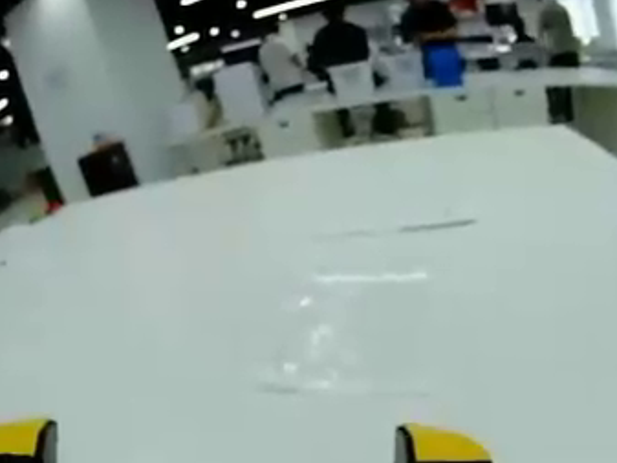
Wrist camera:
For this image, determine the depth of point (385, 88). (in meters) 2.46m.
Note to self: check how much farther point (244, 255) is from the camera than point (160, 324). (in meters) I'd say 0.16m.
If I'm looking through this camera, how far away is point (248, 150)? (in meters) Around 2.98m.
What is the depth value of point (108, 13)? (in meters) About 2.18m from the camera.
how far away is point (308, 141) from the camera in this shot
(in meters) The camera is 2.47m from point (308, 141).
